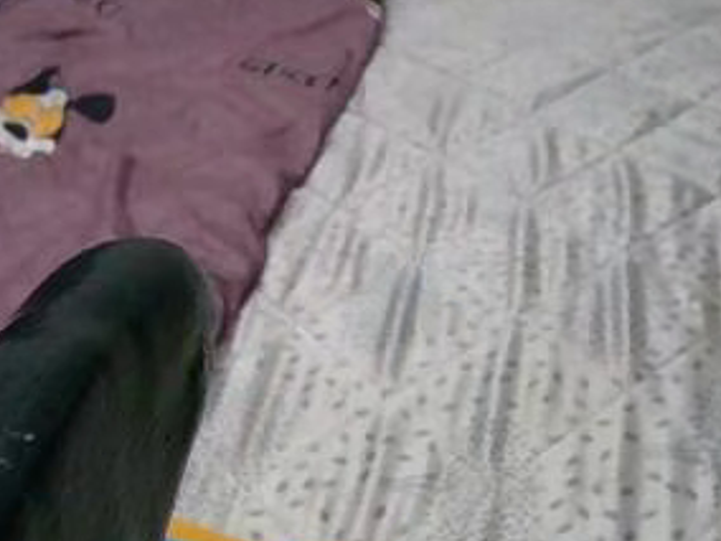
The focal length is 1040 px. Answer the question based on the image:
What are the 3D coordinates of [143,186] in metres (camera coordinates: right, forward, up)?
(-0.158, 0.781, 0.062)

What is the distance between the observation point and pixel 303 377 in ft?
2.09

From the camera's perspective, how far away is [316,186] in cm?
79.5

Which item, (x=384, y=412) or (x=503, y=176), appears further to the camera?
(x=503, y=176)

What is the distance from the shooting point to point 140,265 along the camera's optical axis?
9.7cm

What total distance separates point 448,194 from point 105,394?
69.2 centimetres

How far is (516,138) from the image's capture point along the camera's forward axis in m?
0.81

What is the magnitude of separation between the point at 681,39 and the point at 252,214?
41.7 cm

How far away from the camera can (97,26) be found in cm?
102.5

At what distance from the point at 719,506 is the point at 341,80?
1.729ft

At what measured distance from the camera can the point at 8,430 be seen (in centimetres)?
6.9

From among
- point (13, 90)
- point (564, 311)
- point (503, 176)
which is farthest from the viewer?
point (13, 90)

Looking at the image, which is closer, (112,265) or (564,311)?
(112,265)

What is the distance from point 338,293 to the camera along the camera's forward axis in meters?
0.69

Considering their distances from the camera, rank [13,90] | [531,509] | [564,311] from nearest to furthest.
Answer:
[531,509], [564,311], [13,90]

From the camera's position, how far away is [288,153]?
81.6 cm

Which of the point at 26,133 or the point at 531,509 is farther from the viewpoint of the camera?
the point at 26,133

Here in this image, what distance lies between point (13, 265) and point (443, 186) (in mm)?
304

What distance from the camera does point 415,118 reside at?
85.3 cm

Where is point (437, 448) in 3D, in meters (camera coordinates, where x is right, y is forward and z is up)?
(0.043, 0.574, -0.099)

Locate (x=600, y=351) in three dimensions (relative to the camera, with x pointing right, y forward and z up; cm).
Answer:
(14.3, 60.8, -4.9)

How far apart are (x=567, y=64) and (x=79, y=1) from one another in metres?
0.50

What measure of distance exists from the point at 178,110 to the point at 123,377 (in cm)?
81.4
